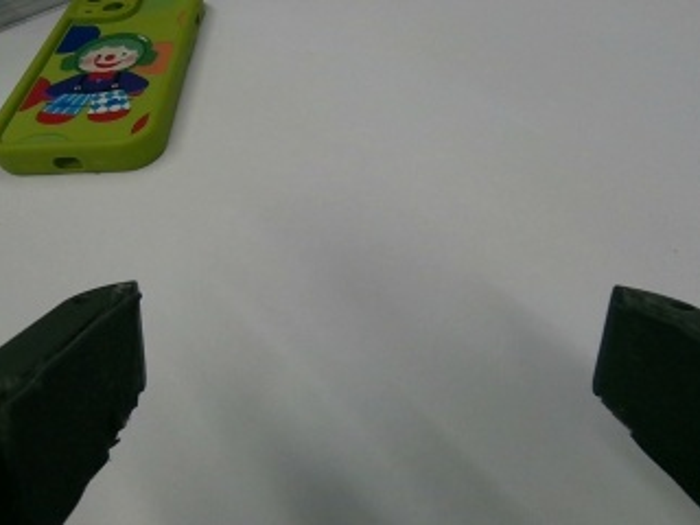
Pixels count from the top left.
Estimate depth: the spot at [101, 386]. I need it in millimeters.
approx. 69 mm
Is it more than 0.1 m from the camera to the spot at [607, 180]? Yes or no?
yes
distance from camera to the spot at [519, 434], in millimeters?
approx. 135 mm
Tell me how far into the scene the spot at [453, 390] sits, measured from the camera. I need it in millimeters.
approx. 143 mm
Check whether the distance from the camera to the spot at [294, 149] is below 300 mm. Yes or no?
yes
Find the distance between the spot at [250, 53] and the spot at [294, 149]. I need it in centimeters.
approx. 8.5 cm
